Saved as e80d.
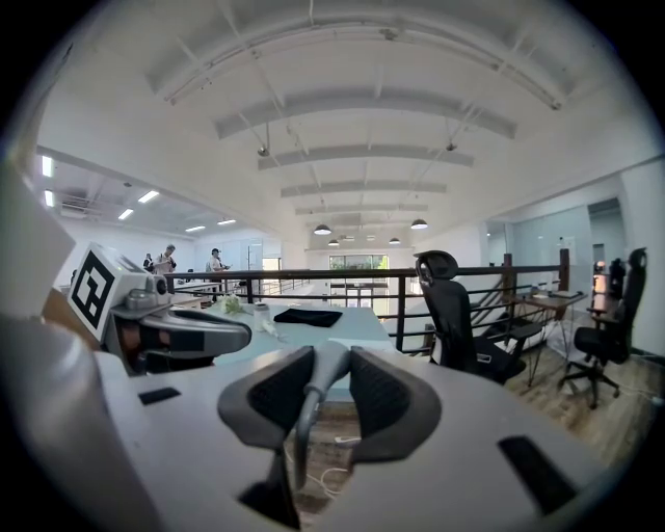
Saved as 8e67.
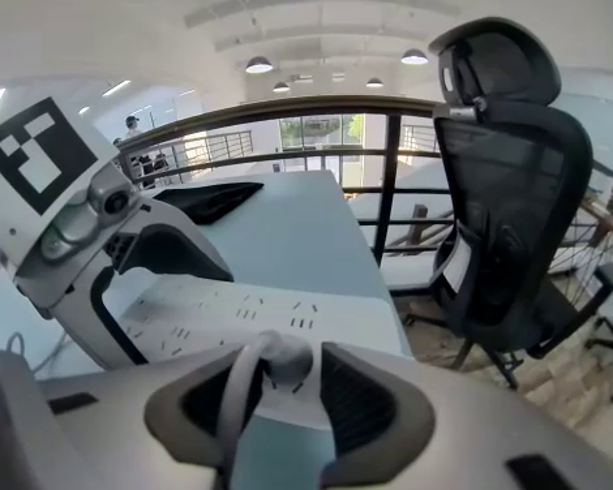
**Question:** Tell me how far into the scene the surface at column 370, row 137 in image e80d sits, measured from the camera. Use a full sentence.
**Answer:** The camera sees the surface at column 370, row 137 in image e80d at a depth of 2.7 meters.

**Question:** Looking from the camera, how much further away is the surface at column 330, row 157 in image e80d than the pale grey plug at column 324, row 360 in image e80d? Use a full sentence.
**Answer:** Relative to the pale grey plug at column 324, row 360 in image e80d, the surface at column 330, row 157 in image e80d is further back by 3.1 meters.

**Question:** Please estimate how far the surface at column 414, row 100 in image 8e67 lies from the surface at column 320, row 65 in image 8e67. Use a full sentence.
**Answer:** From the surface at column 414, row 100 in image 8e67 to the surface at column 320, row 65 in image 8e67 it is 5.4 meters.

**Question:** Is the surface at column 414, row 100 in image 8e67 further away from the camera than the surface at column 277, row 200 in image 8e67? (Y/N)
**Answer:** Y.

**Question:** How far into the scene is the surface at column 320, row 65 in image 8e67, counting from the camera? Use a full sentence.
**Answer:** The surface at column 320, row 65 in image 8e67 lies at roughly 4.1 meters from the camera.

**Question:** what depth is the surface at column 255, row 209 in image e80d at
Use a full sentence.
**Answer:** The estimated depth of the surface at column 255, row 209 in image e80d from the camera is 4.0 meters.

